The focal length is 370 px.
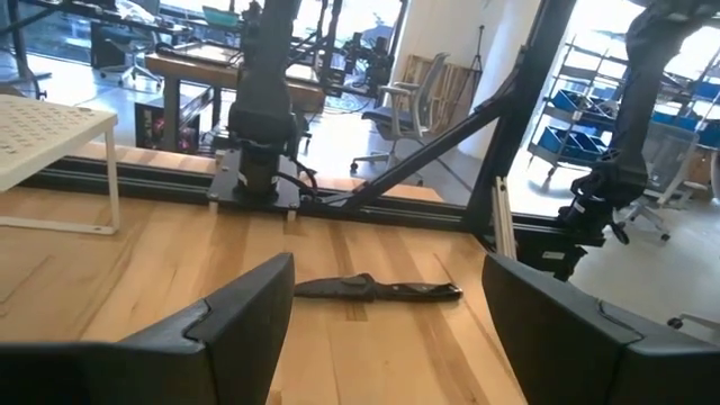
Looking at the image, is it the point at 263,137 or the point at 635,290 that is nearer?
the point at 263,137

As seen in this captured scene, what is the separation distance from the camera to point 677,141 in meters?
3.44

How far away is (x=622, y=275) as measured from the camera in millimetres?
2430

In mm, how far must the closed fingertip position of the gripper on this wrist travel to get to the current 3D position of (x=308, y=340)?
254

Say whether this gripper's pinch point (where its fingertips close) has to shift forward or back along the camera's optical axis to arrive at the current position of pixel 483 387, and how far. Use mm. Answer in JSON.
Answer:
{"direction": "forward", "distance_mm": 217}

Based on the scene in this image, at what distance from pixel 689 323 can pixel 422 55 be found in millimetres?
3148

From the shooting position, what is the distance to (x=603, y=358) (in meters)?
0.06

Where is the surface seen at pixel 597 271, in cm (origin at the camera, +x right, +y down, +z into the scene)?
(156.7, 43.7, 240.3)

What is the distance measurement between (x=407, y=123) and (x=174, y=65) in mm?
1982

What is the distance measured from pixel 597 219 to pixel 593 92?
4.38m

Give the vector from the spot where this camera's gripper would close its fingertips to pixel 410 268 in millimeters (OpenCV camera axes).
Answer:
(53, 63, 372)

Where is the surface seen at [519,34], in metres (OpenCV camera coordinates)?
(1.516, -1.660, 3.494)

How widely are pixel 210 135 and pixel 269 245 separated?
92.64 inches

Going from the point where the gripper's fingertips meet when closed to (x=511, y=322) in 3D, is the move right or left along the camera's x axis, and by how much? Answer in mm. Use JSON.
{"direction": "right", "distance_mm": 27}

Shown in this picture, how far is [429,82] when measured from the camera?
3106 millimetres

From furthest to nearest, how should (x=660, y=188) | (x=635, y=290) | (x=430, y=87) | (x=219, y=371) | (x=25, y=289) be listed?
(x=660, y=188) > (x=430, y=87) > (x=635, y=290) > (x=25, y=289) > (x=219, y=371)

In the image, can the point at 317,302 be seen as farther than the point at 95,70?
No

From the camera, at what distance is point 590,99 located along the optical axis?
410.6 centimetres

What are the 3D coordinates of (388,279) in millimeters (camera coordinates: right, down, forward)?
(32, 90, 447)

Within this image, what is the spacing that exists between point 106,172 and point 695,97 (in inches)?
189.73

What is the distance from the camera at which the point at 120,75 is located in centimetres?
365.1

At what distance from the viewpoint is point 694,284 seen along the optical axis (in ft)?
8.31

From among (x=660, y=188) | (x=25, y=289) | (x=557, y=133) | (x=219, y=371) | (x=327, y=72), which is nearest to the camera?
(x=219, y=371)

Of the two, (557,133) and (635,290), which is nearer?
(635,290)

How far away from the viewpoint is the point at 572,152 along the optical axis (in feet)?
13.57

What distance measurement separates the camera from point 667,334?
0.06 metres
